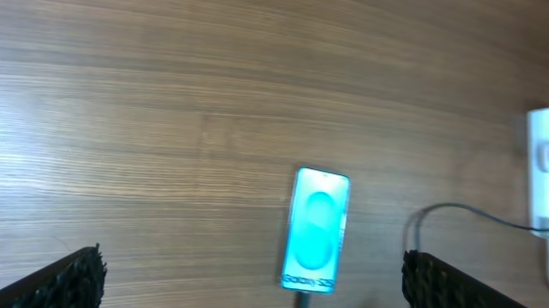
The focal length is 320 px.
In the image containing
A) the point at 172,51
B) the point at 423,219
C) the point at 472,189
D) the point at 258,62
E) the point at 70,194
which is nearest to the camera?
the point at 70,194

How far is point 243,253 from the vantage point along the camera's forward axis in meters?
0.370

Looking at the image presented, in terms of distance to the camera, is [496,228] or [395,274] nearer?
[395,274]

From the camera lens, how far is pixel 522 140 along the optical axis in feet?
1.768

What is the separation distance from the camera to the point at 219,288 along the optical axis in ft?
1.173

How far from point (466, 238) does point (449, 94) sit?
0.705 ft

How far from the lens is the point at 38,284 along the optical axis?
0.217 feet

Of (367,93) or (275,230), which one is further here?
(367,93)

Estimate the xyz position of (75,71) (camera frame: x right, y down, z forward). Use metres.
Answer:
(-0.211, -0.088, 0.330)

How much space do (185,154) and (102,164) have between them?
0.086 metres

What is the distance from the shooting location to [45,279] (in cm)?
6.8

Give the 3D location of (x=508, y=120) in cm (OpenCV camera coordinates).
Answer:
(37.8, -5.5, 53.3)

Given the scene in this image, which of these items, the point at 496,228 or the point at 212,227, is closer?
the point at 212,227

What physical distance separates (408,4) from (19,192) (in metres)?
0.554

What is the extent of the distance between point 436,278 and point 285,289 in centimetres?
32.4

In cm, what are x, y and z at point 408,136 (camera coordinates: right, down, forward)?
(18.9, -2.5, 46.3)

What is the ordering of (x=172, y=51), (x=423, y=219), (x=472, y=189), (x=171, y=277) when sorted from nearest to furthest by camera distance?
(x=171, y=277), (x=172, y=51), (x=423, y=219), (x=472, y=189)

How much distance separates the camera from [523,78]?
0.554 metres

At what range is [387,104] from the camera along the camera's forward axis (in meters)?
0.457

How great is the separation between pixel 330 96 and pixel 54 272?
0.391m

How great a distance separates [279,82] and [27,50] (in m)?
0.276

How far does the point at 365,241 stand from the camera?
1.392 feet

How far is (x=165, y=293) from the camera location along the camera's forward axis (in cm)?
33.8
